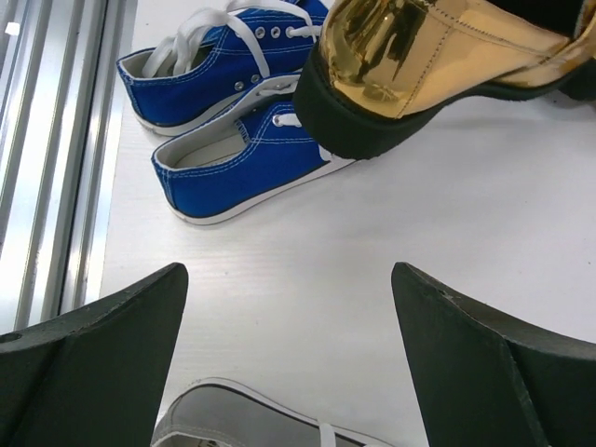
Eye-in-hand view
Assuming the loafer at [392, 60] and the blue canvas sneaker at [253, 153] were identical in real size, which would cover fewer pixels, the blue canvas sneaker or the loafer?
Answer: The blue canvas sneaker
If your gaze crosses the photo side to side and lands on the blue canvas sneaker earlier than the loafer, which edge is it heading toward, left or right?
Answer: Right
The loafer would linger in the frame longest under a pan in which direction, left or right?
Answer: Right
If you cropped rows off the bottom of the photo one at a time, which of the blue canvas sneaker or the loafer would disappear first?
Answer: The blue canvas sneaker
